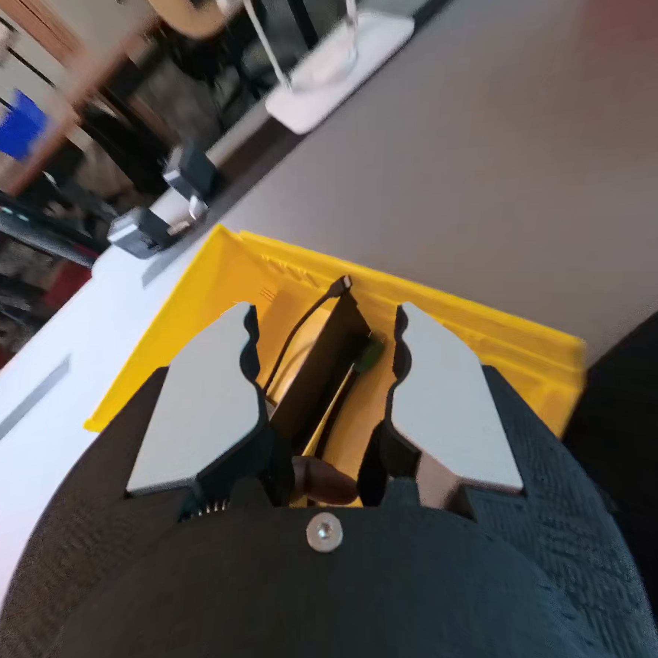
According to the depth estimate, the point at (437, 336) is 10 centimetres from the camera.
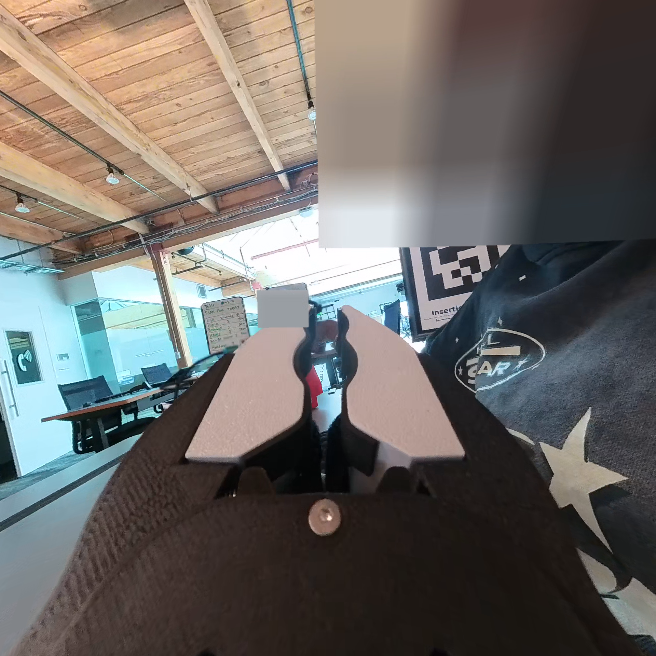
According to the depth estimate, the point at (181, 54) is 233 centimetres from the camera.
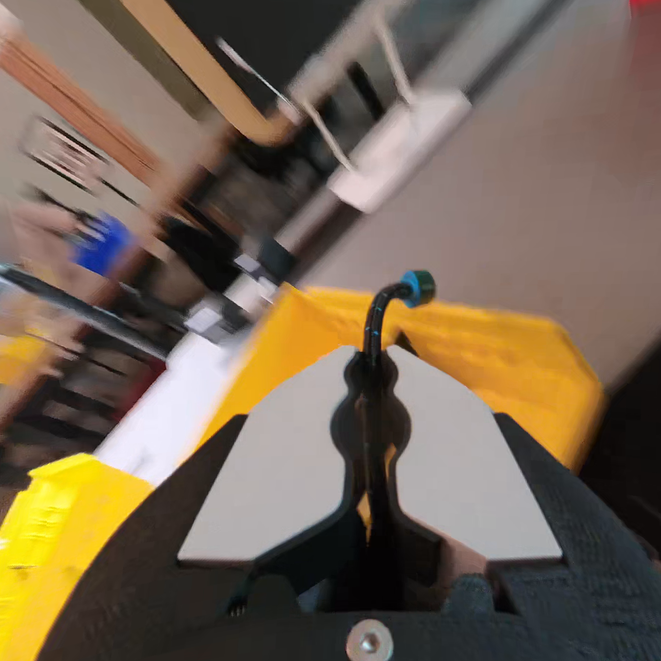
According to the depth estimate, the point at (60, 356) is 187 centimetres from the camera.
